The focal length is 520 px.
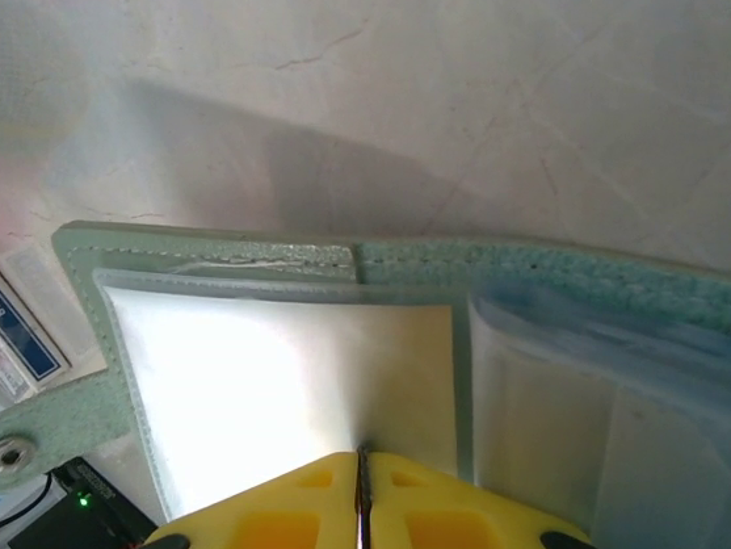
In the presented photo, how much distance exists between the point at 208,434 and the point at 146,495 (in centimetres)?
25.7

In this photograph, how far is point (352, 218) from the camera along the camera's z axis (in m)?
0.082

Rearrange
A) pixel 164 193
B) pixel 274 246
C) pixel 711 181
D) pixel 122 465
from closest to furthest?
1. pixel 711 181
2. pixel 274 246
3. pixel 164 193
4. pixel 122 465

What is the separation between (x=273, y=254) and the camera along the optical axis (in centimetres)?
7.5

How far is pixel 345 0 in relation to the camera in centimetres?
6.4

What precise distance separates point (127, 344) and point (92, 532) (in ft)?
1.163

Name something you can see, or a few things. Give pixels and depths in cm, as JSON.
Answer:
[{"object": "card holder", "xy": [269, 347], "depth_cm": 8.6}]

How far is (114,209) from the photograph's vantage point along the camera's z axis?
0.133 m

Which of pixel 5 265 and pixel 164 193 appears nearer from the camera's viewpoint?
pixel 164 193

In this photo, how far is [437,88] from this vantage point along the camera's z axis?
0.062m

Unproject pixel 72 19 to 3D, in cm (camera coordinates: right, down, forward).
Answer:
(-5.8, -5.0, 10.1)

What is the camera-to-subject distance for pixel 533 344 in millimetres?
62

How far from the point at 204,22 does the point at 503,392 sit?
0.071 meters

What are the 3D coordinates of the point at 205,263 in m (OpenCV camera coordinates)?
(-0.025, -0.002, 0.080)

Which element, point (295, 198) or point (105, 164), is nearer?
point (295, 198)

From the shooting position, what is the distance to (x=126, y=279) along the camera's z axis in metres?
0.086

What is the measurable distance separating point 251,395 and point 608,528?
0.197 feet

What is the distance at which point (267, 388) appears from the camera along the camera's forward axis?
91mm
